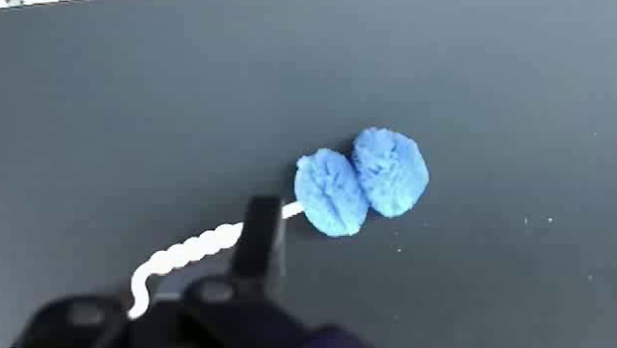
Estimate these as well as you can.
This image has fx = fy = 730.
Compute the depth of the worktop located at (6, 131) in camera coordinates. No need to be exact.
Around 20 in.
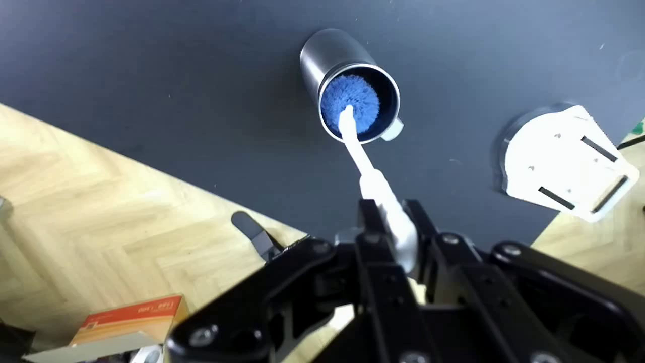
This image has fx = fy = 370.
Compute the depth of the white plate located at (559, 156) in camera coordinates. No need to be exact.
Around 26 in.
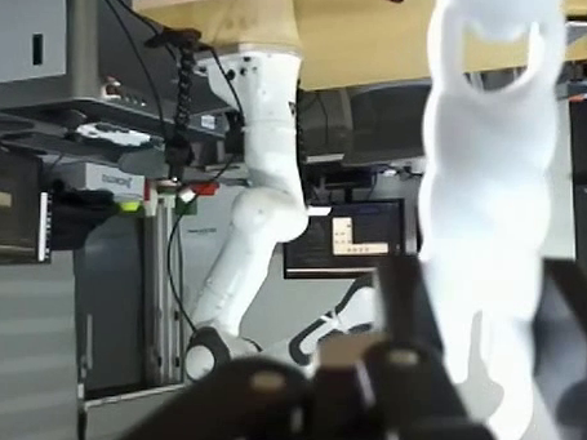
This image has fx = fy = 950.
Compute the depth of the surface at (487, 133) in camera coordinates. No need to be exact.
Around 6 in.
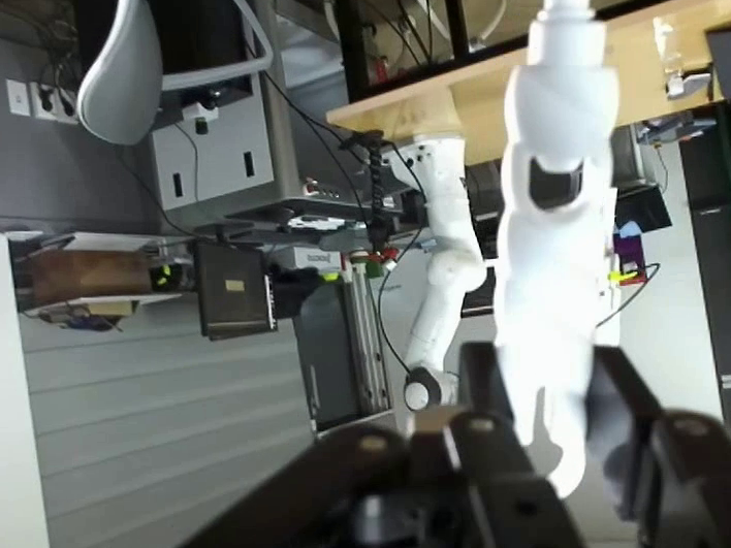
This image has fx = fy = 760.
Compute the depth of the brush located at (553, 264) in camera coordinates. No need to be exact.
Around 6 in.
